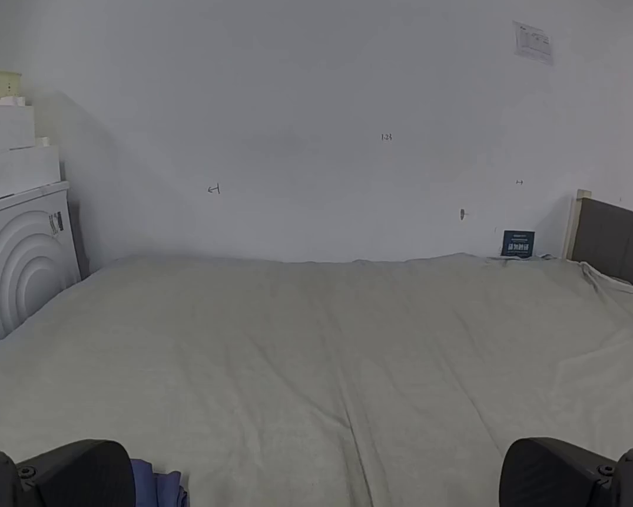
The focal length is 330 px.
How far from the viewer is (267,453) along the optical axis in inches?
16.06

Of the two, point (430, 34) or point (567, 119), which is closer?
point (430, 34)

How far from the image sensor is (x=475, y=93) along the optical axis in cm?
115.4

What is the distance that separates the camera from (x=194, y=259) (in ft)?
3.940

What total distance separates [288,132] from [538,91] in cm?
109.9

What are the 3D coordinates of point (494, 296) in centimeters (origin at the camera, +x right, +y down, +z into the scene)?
(53.1, 12.3, 90.3)

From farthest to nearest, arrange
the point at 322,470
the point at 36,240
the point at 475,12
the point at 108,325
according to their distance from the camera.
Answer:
the point at 475,12 → the point at 36,240 → the point at 108,325 → the point at 322,470

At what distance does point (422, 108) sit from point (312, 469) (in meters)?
1.223

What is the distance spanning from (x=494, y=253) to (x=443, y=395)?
3.376 feet

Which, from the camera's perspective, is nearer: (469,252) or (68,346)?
(68,346)

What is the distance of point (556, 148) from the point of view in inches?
48.01

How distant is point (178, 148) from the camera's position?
116.9cm

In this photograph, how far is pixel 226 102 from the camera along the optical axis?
1131 millimetres

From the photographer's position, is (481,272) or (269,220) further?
(269,220)

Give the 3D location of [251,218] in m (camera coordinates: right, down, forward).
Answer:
(-0.249, -0.135, 1.258)

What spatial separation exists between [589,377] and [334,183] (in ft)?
3.354

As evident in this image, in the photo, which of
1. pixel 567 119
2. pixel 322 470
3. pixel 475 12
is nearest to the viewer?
pixel 322 470

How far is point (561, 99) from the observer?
115.5cm

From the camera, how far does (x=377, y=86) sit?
1.141 meters

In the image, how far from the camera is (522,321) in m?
0.758

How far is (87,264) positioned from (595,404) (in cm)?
178.5

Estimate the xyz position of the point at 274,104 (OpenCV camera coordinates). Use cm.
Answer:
(-15.4, -54.5, 114.5)

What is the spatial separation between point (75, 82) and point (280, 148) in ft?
3.101
